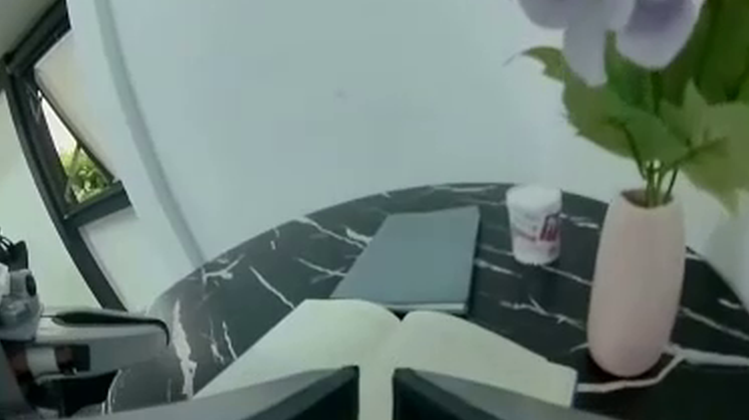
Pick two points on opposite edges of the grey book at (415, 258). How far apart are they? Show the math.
Actual span ≈ 14.5 cm
Edge pixels: (359, 256), (472, 260)
Apparent span = sqrt((472 - 359)^2 + (260 - 256)^2) = 113 px
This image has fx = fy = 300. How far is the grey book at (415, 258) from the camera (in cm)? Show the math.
Distance = focal length * actual span / apparent span = 300 * 14.5 / 113 = 38.5 cm
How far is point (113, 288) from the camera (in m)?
1.27
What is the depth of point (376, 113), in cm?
62.9
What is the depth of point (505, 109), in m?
0.60
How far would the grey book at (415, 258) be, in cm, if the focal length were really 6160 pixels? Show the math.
Distance = focal length * actual span / apparent span = 6160 * 14.5 / 113 = 790.4 cm
